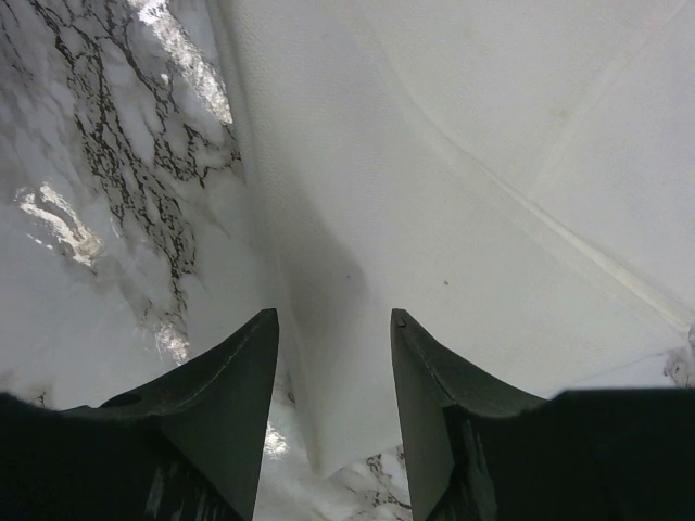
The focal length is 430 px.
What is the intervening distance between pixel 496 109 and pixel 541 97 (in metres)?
0.022

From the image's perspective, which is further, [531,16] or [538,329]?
[538,329]

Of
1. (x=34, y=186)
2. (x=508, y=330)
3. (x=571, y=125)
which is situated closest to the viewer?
(x=34, y=186)

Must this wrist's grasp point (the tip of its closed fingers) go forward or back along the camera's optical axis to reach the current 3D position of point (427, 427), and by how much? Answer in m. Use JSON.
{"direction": "back", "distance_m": 0.067}

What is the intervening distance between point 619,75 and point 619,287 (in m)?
0.109

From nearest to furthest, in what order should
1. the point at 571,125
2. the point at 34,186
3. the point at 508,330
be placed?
the point at 34,186 < the point at 571,125 < the point at 508,330

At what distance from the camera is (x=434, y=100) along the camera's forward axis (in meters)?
0.178

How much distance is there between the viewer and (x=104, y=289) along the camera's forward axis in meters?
0.162

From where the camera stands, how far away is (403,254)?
0.192m

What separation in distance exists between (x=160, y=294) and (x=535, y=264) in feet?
0.572

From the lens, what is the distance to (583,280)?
8.82 inches

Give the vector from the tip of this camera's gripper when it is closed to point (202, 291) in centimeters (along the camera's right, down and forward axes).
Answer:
(-5.4, -0.8, 2.3)

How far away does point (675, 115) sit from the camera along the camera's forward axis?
211 millimetres

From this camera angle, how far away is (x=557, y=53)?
0.181 meters

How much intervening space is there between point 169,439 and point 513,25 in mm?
189

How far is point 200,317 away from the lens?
17.4 cm

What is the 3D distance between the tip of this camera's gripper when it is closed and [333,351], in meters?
0.049

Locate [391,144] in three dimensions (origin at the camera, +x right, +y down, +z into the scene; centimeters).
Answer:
(1.7, -4.9, 17.8)

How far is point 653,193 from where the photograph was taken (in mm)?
220

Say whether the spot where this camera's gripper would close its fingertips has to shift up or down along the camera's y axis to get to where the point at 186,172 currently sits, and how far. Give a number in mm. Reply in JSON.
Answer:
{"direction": "up", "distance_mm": 54}

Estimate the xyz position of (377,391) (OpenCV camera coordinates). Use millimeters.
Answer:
(13, 62, 205)

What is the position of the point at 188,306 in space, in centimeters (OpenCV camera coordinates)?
(-6.5, 1.8, 17.2)

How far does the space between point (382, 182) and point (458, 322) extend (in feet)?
0.260

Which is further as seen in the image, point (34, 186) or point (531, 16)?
point (531, 16)

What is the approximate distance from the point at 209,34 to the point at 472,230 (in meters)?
0.135

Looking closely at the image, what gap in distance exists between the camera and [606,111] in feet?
0.651
